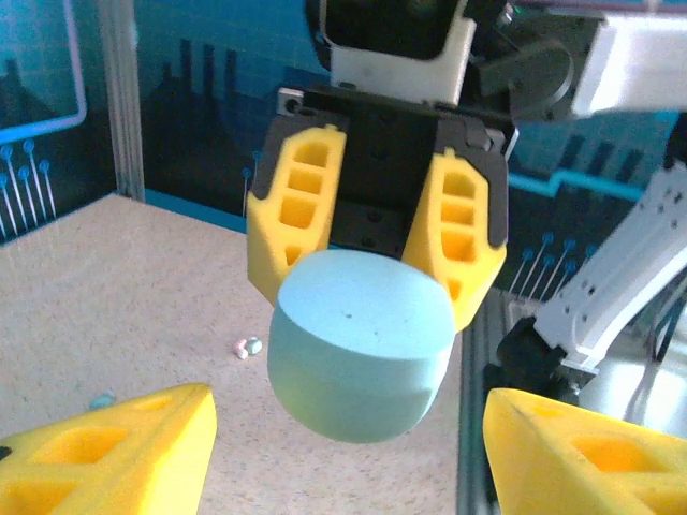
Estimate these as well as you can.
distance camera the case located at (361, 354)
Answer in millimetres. Roughly 73 millimetres
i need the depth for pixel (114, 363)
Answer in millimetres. Roughly 485 millimetres
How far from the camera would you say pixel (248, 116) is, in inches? Roughly 29.5 inches
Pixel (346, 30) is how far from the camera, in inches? Roughly 5.4 inches
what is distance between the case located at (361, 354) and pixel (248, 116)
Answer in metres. Roughly 0.747 metres
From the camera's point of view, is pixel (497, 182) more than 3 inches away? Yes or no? Yes
